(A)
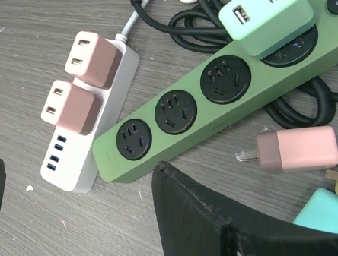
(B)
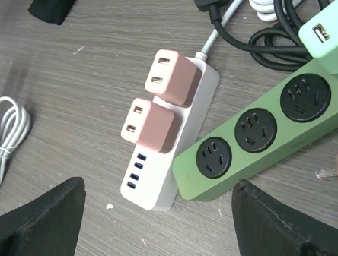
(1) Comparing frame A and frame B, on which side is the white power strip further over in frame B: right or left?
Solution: right
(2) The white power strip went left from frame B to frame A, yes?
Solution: yes
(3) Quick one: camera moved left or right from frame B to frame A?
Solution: right
